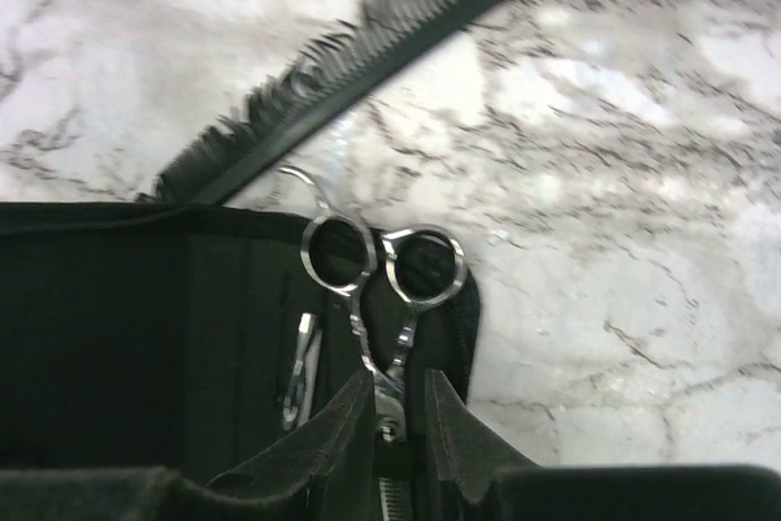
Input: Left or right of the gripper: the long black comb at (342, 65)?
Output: Left.
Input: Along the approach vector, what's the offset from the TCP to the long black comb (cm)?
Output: 9.0 cm.
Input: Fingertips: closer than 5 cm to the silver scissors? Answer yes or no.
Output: No.
